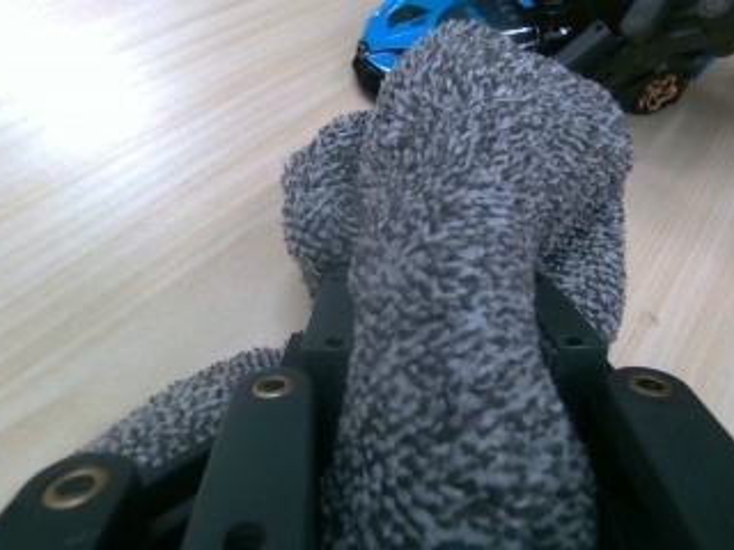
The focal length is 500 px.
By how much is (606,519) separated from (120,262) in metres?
0.14

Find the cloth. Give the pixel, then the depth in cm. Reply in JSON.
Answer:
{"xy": [482, 147], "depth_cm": 8.4}

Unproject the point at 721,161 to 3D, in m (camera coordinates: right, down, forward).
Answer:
(0.147, -0.047, 0.199)

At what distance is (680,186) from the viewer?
7.41 inches

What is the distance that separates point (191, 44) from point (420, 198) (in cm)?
17.8

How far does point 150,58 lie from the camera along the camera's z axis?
0.674 ft

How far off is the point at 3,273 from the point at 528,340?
14.6 cm

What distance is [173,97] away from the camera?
193 mm

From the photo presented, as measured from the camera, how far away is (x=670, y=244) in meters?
0.17

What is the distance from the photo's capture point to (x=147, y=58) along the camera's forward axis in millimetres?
205

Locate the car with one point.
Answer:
(414, 24)

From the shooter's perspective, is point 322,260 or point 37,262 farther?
point 37,262

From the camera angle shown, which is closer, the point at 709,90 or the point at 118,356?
the point at 118,356

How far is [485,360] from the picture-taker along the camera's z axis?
0.208 feet

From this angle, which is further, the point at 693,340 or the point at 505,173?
the point at 693,340

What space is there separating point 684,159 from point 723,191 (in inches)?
0.78

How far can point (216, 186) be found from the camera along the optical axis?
0.17 meters

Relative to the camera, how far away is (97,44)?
0.681 ft

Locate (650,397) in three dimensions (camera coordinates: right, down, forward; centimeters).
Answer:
(3.9, 1.7, 6.7)
